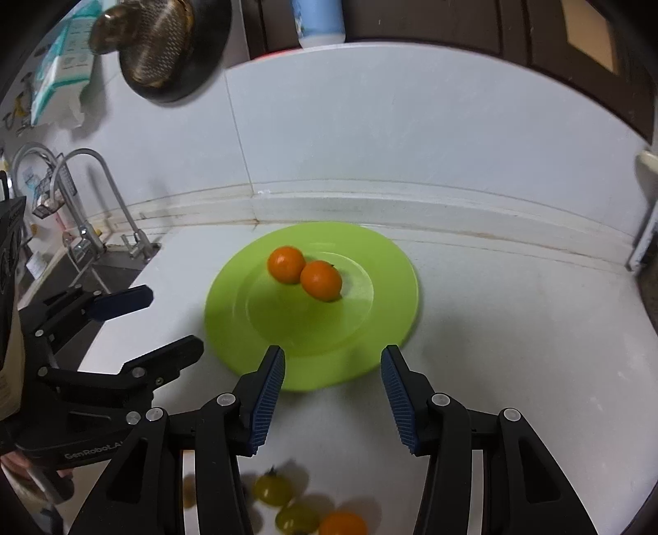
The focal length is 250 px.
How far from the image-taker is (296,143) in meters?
0.291

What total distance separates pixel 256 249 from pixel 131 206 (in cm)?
41.3

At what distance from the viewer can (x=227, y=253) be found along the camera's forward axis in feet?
1.092

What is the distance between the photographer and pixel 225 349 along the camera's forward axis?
206mm

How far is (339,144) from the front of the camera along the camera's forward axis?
0.282 meters

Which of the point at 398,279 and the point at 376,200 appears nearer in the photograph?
the point at 398,279

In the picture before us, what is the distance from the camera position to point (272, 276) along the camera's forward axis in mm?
280

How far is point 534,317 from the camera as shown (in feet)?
0.687

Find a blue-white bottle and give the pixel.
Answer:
(318, 22)

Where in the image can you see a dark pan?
(164,45)

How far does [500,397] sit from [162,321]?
14.33 inches

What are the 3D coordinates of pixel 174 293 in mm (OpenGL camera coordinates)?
(-209, -14, -289)

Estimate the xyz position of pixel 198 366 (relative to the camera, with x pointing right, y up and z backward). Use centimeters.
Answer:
(-13.1, -8.1, -21.3)

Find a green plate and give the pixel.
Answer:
[263,329]

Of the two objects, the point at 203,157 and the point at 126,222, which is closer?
the point at 203,157

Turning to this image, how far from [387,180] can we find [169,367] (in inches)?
12.17

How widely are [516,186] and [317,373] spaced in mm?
330

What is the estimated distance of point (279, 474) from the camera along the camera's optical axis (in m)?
0.131

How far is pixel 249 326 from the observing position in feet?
0.768

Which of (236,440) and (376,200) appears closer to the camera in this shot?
(236,440)
